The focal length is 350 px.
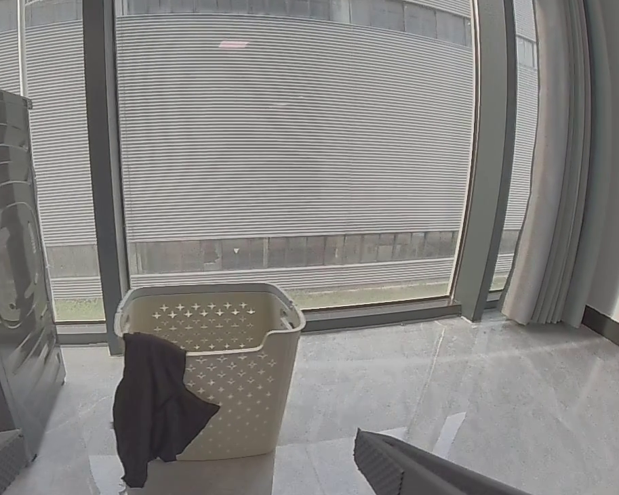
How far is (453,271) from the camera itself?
1676mm

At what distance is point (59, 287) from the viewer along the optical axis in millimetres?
1011

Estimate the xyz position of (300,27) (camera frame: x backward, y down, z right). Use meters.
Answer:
(-1.116, -0.743, 0.011)

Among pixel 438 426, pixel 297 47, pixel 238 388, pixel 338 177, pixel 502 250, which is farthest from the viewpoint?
pixel 502 250

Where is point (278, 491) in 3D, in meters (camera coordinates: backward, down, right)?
(-0.676, 0.524, -0.033)

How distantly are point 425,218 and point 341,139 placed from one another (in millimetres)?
508

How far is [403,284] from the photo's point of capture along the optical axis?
1.580 m

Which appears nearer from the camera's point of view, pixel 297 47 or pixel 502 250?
pixel 297 47

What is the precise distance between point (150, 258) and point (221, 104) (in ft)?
1.900

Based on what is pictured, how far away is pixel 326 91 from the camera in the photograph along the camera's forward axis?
3.975 feet

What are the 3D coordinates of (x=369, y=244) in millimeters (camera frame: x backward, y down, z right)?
(-1451, -11, 237)

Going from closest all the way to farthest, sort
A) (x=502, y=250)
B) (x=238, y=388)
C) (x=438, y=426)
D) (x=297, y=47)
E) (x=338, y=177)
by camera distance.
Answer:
(x=238, y=388) → (x=438, y=426) → (x=297, y=47) → (x=338, y=177) → (x=502, y=250)

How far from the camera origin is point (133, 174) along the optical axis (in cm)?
103.5

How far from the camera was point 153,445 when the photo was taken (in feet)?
1.890

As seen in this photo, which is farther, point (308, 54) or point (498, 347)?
point (498, 347)

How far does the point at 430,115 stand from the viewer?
1.399 metres

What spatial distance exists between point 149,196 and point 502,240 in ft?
4.989

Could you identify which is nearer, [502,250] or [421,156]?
[421,156]

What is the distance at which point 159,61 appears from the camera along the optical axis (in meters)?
0.970

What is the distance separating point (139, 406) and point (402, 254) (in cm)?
122.1

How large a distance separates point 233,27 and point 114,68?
0.408m

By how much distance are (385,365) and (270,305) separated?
21.84 inches

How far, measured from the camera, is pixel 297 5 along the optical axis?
42.97 inches
